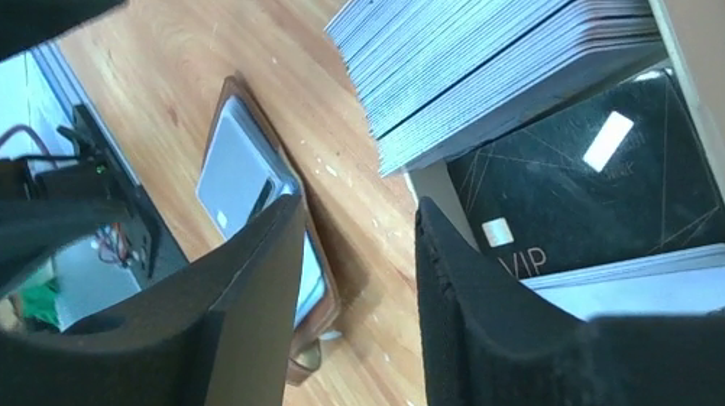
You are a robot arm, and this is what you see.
Along the tool axis, the brown wallet sits beyond the tool tip by 0.048 m.
The horizontal offset in the image from the tool tip to the brown wallet is 0.025 m to the left.
